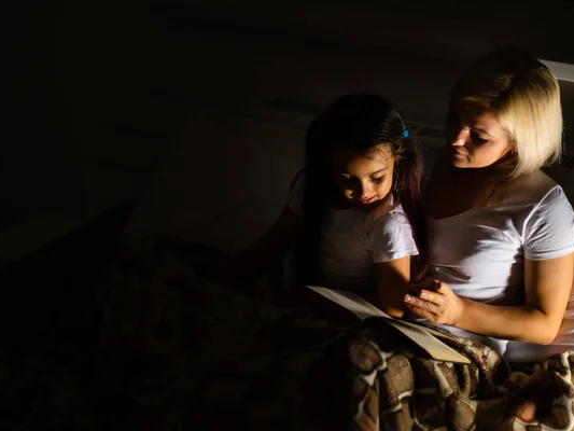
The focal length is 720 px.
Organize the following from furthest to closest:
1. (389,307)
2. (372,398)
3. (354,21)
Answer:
(354,21), (389,307), (372,398)

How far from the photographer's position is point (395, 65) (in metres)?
1.76

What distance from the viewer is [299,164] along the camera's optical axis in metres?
1.67

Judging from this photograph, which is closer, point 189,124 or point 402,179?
point 402,179

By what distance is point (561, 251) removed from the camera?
1.19 meters

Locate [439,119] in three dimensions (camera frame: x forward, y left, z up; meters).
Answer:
(1.64, -0.35, 0.22)

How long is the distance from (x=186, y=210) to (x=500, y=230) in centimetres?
77

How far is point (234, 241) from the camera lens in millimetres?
1633

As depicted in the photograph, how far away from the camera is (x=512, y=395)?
46.0 inches

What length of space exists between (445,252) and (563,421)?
1.13 feet

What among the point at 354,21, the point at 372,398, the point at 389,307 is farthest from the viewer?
the point at 354,21

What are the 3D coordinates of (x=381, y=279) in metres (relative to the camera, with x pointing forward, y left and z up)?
(1.26, -0.17, -0.11)

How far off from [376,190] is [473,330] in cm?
30

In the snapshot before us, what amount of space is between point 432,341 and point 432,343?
16 millimetres

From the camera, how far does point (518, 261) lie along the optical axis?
1.26m

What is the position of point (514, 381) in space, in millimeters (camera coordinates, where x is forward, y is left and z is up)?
(1200, -383, -281)

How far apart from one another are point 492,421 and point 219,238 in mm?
754

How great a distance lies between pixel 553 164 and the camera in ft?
4.45

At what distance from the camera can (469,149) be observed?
120 centimetres

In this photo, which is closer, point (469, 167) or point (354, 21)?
point (469, 167)

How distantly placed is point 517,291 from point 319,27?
0.89m

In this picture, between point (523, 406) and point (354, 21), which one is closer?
point (523, 406)

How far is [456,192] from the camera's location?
1308 millimetres
